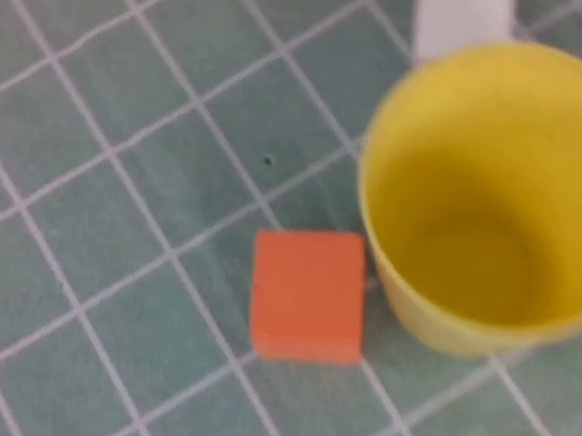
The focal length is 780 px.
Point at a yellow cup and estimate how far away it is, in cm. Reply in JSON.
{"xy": [512, 192], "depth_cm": 28.1}
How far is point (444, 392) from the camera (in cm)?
28.4
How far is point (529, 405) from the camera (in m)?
0.281
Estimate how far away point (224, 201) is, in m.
0.307
